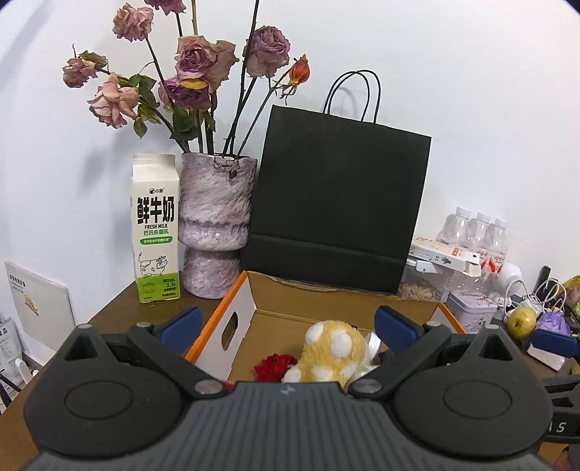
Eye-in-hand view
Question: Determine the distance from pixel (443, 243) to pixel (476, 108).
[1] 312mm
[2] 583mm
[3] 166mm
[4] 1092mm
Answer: 1

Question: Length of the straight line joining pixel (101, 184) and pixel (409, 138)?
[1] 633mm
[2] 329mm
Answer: 1

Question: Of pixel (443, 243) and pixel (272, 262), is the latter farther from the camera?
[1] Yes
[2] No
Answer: 2

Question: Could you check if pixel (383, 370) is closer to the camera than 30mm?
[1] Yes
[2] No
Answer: 2

